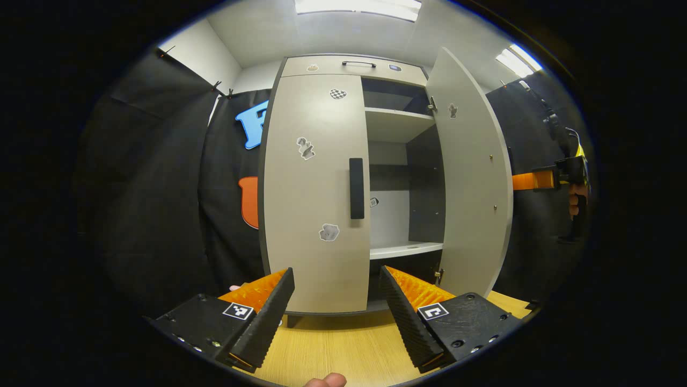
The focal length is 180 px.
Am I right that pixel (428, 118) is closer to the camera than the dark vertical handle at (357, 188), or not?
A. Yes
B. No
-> B
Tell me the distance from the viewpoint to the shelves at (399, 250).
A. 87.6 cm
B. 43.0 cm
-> B
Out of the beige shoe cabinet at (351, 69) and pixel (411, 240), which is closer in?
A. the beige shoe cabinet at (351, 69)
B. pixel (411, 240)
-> A
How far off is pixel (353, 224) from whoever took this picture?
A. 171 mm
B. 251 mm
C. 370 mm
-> C
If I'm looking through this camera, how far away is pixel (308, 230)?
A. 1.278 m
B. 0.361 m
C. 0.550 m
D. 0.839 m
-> B
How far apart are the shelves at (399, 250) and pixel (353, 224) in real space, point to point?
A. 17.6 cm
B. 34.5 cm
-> A
